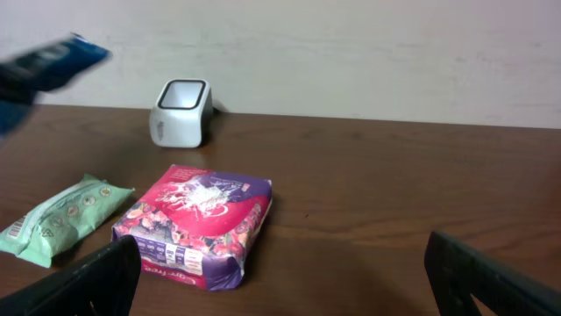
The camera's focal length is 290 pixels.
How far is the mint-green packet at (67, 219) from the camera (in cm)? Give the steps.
True span ≈ 5.3 cm
Endpoints: (50, 198), (82, 238)
Span in the image = sqrt((82 - 50)^2 + (238 - 198)^2) = 51 px
Distance from the camera = focal length * true span / span in the image = 290 * 5.3 / 51 = 30.1 cm
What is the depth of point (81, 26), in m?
0.554
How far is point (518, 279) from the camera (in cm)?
6.2
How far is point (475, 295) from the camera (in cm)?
7.1
